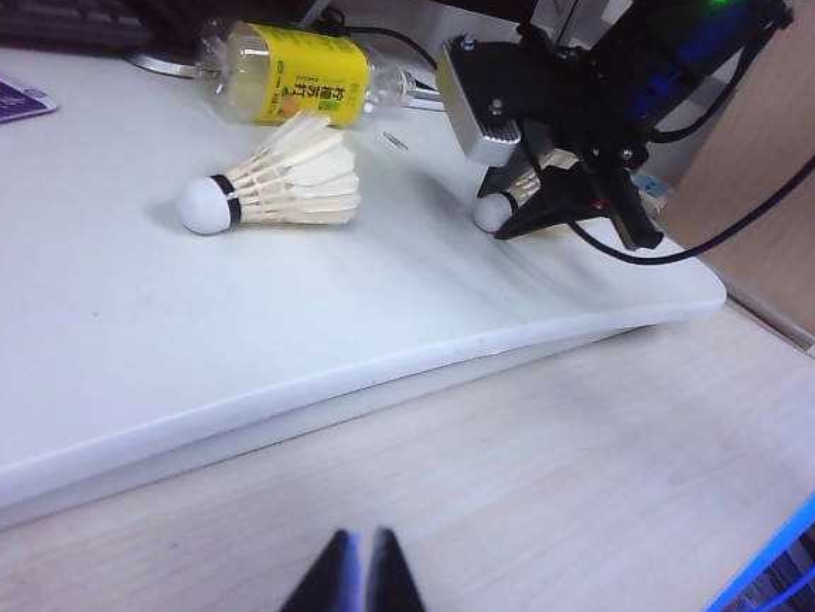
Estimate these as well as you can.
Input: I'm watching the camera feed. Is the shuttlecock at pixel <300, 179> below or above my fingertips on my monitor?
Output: The shuttlecock at pixel <300, 179> appears above the fingertips in the picture.
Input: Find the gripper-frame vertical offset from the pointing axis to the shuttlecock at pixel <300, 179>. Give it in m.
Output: Go 0.029m down.
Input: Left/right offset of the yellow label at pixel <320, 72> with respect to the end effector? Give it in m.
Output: About 0.072m left.
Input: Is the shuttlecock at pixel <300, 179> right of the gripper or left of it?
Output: It's left for the shuttlecock at pixel <300, 179>.
